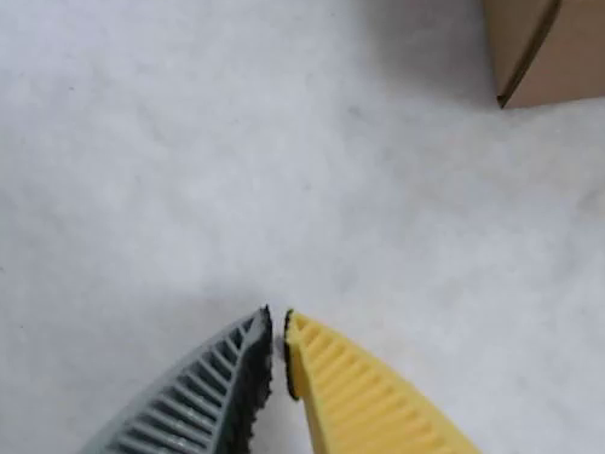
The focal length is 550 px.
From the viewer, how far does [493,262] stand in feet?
0.485

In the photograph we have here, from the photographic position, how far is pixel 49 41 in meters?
0.181

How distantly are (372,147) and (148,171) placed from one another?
0.068 meters

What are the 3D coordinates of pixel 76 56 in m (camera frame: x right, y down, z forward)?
(-0.073, -0.055, 0.178)

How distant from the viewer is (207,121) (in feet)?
0.549

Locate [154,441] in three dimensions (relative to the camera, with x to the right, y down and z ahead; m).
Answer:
(-0.024, 0.035, 0.091)

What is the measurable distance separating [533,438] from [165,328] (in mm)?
104

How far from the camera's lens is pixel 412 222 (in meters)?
0.153

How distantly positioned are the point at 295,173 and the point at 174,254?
43 millimetres

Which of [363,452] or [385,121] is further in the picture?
[385,121]

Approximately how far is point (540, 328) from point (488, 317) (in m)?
0.013

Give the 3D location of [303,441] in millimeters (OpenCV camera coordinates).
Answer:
(0, 58, 149)

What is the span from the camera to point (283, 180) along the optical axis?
0.527ft

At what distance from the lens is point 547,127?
5.96 inches

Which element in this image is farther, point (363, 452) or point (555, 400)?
point (555, 400)

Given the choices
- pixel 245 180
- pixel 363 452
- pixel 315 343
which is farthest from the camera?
pixel 245 180

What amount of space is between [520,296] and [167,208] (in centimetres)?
10.4

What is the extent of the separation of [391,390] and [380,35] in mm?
106

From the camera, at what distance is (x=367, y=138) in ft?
0.521

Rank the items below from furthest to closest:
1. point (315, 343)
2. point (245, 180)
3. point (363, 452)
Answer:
point (245, 180), point (315, 343), point (363, 452)

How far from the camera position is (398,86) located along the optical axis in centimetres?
16.0

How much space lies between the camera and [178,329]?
159mm

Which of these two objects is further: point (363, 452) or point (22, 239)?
point (22, 239)
